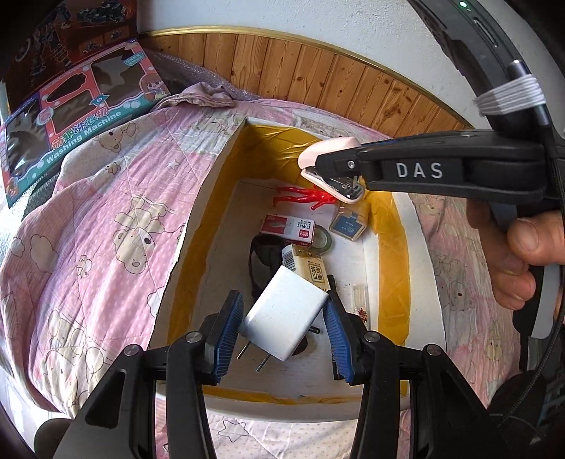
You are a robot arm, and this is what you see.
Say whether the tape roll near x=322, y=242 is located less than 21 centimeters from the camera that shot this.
no
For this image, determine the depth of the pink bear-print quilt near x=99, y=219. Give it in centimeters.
approx. 25.1 centimeters
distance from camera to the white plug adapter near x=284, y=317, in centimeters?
approx. 10.1 centimeters
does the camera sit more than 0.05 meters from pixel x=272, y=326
yes
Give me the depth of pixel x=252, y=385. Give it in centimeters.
approx. 19.4 centimeters
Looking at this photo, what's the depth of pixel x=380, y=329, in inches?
approx. 9.1 inches
